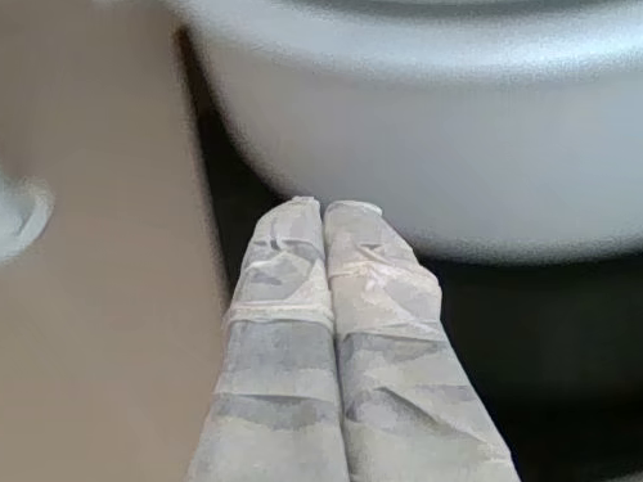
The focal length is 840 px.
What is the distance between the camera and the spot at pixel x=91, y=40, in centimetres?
53.4 centimetres

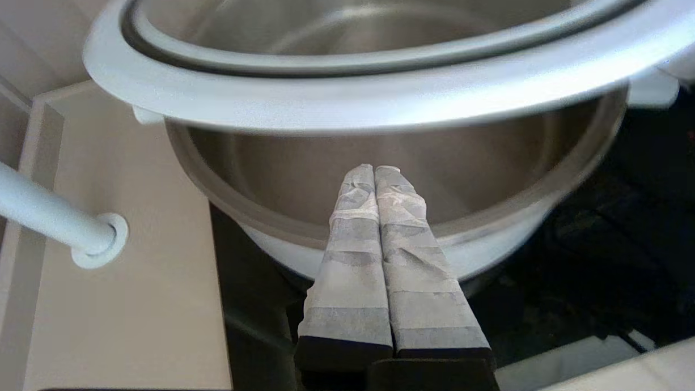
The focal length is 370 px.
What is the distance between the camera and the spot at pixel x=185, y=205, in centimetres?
37.1 centimetres

